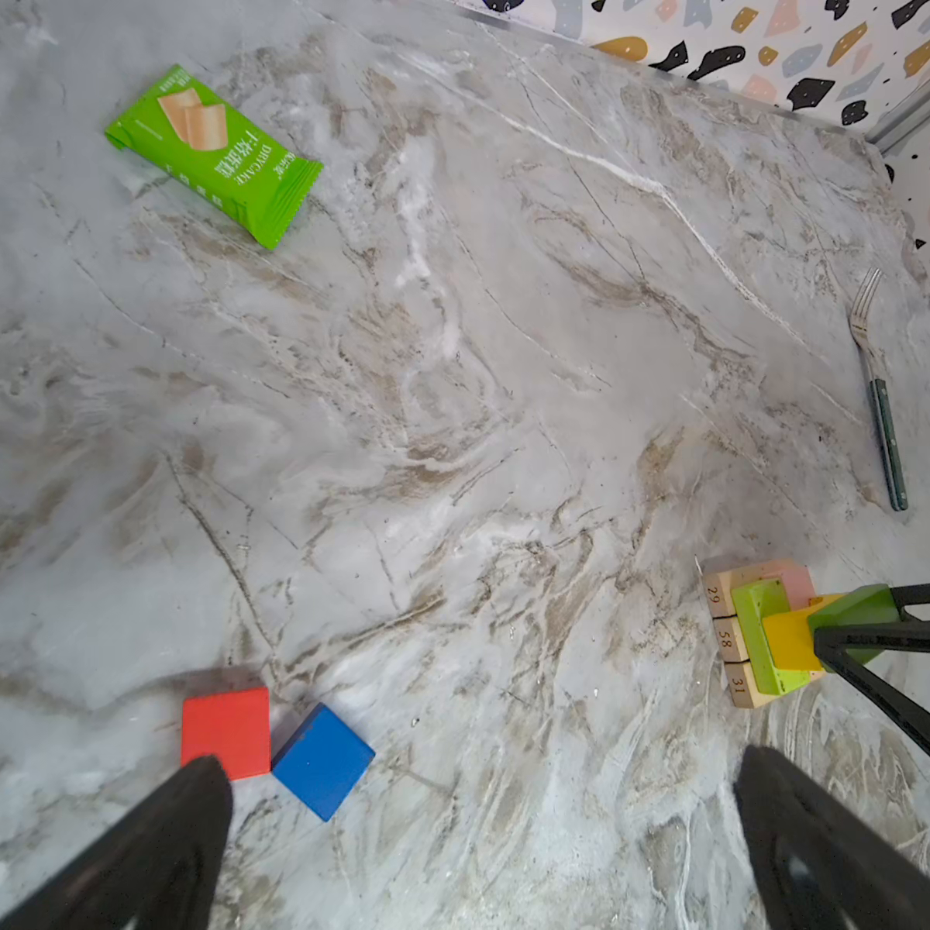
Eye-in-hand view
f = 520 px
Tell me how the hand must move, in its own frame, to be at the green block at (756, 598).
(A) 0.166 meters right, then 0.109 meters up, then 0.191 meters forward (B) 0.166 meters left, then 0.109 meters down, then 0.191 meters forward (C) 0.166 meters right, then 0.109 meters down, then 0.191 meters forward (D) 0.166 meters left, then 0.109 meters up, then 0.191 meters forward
(C) 0.166 meters right, then 0.109 meters down, then 0.191 meters forward
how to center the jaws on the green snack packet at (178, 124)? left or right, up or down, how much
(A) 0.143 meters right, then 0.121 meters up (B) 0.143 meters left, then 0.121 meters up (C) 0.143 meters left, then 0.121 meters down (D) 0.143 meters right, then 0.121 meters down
(B) 0.143 meters left, then 0.121 meters up
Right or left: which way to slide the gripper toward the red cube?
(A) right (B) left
(B) left
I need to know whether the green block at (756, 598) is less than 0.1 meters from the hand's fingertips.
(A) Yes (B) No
(B) No
